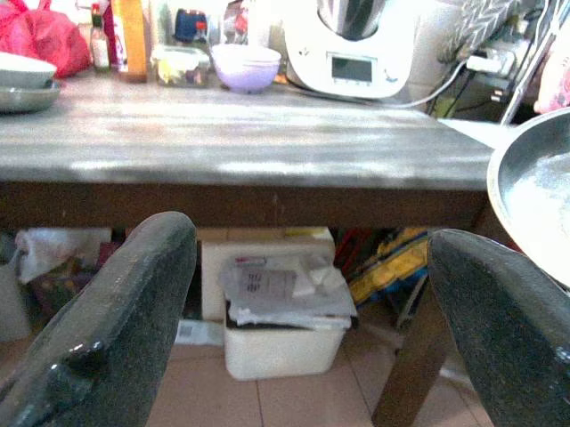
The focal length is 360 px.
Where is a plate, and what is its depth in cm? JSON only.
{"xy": [16, 100], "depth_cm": 44.6}
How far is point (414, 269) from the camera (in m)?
0.921
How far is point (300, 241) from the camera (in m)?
1.045
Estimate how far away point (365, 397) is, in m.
0.975
